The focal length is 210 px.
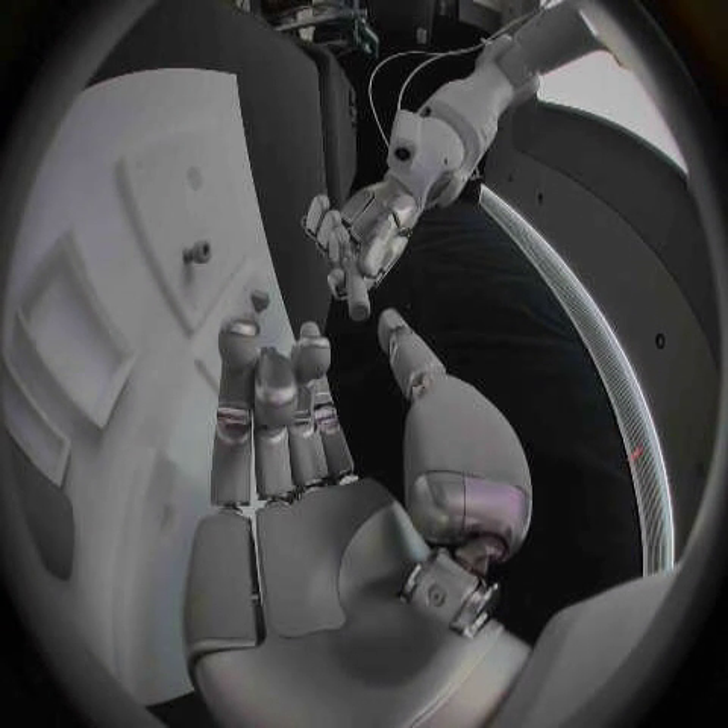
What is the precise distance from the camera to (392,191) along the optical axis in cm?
22.2

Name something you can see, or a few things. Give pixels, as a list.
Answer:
- small peg [196,252]
- task board [91,199]
